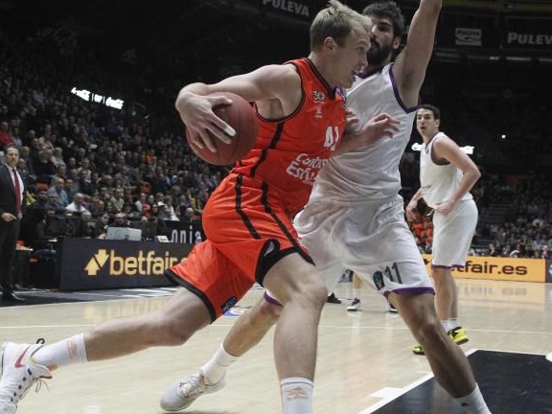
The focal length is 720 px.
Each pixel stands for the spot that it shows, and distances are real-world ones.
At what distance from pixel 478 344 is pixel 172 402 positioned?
155 inches

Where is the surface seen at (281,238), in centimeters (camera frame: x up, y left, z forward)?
(-12, -2, 279)

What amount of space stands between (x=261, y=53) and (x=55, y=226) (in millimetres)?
18922

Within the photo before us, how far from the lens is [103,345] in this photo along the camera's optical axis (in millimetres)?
3008

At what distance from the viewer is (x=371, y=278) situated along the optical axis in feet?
11.4

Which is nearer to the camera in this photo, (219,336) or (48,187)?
(219,336)

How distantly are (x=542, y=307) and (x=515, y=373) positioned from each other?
7.38m

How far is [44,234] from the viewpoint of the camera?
1177 cm

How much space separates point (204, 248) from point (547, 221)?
29.7 meters

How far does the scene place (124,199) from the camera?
54.6 ft

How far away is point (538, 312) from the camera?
420 inches

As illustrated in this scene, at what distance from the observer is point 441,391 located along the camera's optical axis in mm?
4365

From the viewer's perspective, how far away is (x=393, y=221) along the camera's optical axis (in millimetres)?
3471

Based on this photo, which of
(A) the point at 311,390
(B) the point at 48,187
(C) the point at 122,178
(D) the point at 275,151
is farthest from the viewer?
(C) the point at 122,178

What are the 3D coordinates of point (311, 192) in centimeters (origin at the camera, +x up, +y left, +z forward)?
(7, -17, 338)

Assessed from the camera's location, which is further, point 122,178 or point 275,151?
point 122,178

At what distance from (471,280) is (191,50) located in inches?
527

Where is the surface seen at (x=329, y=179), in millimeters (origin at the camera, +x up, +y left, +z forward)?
(134, -261, 3515)

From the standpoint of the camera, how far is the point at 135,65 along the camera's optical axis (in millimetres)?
26726

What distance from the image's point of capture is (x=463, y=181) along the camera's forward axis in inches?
233

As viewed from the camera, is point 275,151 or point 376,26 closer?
point 275,151

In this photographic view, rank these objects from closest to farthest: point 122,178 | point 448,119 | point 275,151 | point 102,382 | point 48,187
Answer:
1. point 275,151
2. point 102,382
3. point 48,187
4. point 122,178
5. point 448,119

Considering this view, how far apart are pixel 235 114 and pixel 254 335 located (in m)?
1.52
